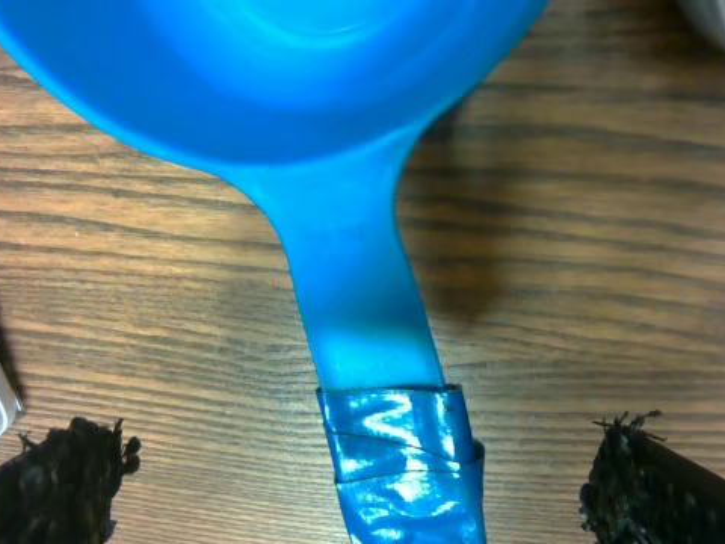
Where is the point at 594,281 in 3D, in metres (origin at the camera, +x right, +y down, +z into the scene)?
(0.054, 0.002, 0.113)

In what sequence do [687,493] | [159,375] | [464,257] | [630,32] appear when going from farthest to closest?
1. [159,375]
2. [464,257]
3. [630,32]
4. [687,493]

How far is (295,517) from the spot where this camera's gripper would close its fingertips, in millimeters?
82

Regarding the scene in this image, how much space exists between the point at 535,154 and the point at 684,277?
0.146ft

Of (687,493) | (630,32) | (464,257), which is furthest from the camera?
(464,257)

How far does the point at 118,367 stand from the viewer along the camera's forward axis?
14.8 cm

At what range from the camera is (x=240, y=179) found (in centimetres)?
6.7

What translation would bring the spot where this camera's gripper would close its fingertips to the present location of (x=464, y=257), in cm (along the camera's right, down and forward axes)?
(2.5, -3.8, 2.1)

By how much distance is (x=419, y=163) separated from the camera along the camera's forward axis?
110mm

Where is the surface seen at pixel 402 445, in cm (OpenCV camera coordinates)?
(0.7, 2.9, 8.1)

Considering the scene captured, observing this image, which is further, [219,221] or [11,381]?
[11,381]

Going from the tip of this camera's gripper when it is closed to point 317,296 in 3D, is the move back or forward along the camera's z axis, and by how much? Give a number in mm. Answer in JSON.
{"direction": "back", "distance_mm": 20}

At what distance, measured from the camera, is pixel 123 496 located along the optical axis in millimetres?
171

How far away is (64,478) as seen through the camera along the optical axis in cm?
7.6

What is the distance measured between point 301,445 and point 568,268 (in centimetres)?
9.2

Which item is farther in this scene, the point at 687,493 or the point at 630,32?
the point at 630,32

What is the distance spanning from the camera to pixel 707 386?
11.9cm

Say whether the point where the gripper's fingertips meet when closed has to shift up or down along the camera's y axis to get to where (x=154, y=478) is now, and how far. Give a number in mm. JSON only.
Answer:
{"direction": "down", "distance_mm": 35}

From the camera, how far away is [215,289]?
13.2 centimetres

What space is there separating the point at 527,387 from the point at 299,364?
6.1cm

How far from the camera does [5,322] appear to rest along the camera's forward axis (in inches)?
5.84

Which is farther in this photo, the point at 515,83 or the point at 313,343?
the point at 515,83

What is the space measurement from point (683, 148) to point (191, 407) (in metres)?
0.144

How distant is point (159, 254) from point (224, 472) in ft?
0.246

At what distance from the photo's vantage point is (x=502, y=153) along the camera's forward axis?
0.106m

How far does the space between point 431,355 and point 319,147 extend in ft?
0.119

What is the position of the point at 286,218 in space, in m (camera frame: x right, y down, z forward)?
(-0.011, -0.008, 0.070)
